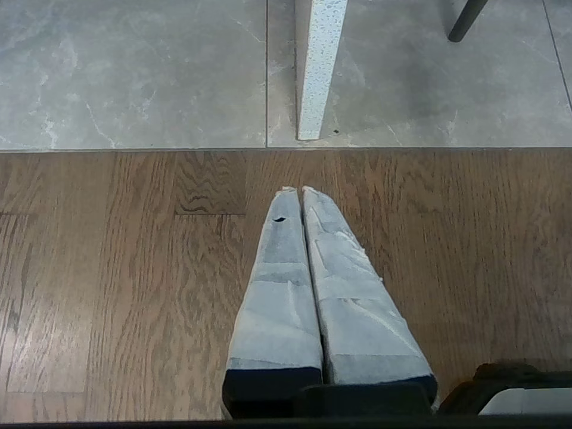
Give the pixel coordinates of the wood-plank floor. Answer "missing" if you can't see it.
(63, 286)
